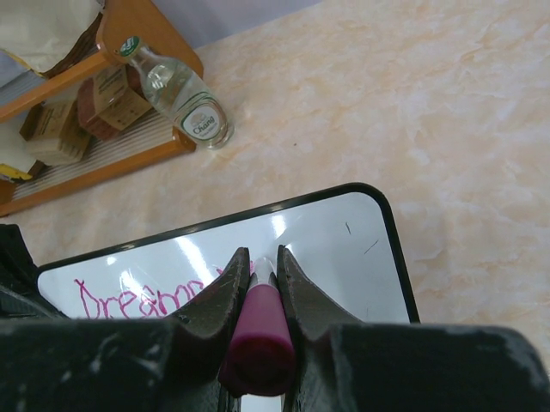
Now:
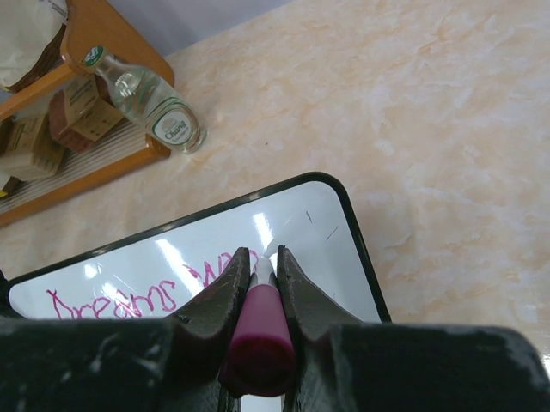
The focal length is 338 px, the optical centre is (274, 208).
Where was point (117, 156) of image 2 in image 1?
[142, 147]
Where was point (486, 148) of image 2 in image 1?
[530, 165]
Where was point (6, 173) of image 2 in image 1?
[32, 157]
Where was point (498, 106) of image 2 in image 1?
[546, 122]
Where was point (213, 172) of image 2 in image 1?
[239, 170]
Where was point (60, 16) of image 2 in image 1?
[97, 5]
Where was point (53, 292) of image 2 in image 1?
[81, 282]
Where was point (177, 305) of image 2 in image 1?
hidden
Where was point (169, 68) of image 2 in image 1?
[199, 60]
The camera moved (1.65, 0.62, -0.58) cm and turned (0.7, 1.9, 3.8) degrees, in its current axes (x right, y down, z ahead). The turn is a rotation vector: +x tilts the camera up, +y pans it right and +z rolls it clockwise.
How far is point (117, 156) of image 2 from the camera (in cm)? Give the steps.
Match in image 1: (142, 147)
Lens distortion: small
Corrected for the turn = (142, 147) rotated by (-0.7, -1.9, -3.8) degrees = (126, 160)
Disparity in x = 126 - 117 = 9 px, too small to triangulate
Depth ≈ 52.9 cm
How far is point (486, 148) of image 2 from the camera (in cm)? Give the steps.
Match in image 1: (530, 165)
Lens distortion: small
Corrected for the turn = (530, 165) rotated by (-0.7, -1.9, -3.8) degrees = (509, 154)
Disparity in x = 509 - 486 = 23 px
Pixels from centre = 509 - 274 = 235 px
Depth = (focal length × move right - pixels from centre × move ahead) / disparity = (338 × 1.65 - 235 × (-0.58)) / 23 = (557.7 - (-136.3)) / 23 = 694 / 23 = 30.2 cm
